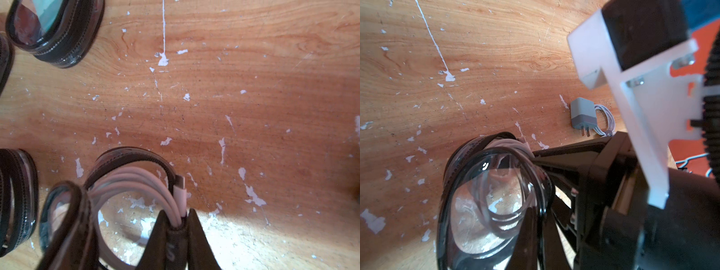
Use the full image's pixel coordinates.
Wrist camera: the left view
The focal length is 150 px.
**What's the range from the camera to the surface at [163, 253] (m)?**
I'd estimate 0.066 m.

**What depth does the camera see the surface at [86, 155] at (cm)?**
It's about 16.4 cm away.

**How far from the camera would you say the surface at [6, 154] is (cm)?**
16.1 cm or so.

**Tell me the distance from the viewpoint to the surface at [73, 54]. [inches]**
Roughly 6.4 in.

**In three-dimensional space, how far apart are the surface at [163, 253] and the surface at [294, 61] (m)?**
About 0.160 m, straight-line.

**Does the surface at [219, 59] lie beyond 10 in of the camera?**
no

